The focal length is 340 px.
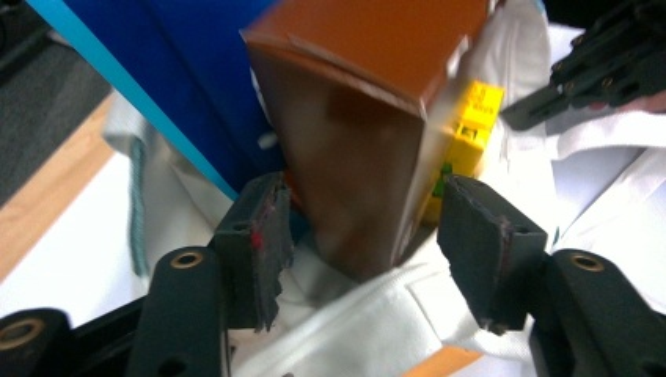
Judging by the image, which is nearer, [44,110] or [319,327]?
[319,327]

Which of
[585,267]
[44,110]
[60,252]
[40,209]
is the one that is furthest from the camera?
[44,110]

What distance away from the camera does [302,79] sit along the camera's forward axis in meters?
0.082

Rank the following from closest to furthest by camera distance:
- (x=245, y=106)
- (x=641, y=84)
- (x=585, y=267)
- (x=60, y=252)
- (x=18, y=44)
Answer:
(x=585, y=267) < (x=245, y=106) < (x=641, y=84) < (x=60, y=252) < (x=18, y=44)

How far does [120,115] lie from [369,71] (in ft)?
0.285

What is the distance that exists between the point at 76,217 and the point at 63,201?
1.96 inches

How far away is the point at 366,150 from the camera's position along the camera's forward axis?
92 millimetres

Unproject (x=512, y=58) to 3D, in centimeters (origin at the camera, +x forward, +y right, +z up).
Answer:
(24.6, 13.0, 9.4)

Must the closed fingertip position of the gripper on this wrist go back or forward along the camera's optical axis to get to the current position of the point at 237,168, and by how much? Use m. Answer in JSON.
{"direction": "forward", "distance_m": 0.029}

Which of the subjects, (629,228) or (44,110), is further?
(44,110)

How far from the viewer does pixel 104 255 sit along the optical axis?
0.264 metres

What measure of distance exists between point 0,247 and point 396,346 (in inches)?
14.04

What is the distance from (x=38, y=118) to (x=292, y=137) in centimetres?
156.9

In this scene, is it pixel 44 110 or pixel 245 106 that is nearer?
pixel 245 106

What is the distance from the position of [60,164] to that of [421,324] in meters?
0.376

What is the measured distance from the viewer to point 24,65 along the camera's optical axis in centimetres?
139.1

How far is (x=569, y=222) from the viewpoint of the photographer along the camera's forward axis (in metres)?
0.241

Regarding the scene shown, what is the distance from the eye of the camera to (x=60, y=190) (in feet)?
1.054

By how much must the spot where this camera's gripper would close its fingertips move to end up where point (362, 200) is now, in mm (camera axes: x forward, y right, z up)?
(8, 0, -2)

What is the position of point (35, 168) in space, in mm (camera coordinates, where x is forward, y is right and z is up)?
(1123, -989, 67)

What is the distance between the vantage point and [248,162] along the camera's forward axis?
144 millimetres

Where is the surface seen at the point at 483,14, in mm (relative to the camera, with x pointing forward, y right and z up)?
(80, 35, 41)

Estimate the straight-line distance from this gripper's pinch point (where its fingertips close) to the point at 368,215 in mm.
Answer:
19

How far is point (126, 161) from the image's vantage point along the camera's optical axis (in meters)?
0.307

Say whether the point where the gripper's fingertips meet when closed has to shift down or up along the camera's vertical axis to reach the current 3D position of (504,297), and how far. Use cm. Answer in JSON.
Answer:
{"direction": "down", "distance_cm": 2.2}

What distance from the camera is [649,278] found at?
0.219 m

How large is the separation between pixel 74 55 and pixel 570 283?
182.1cm
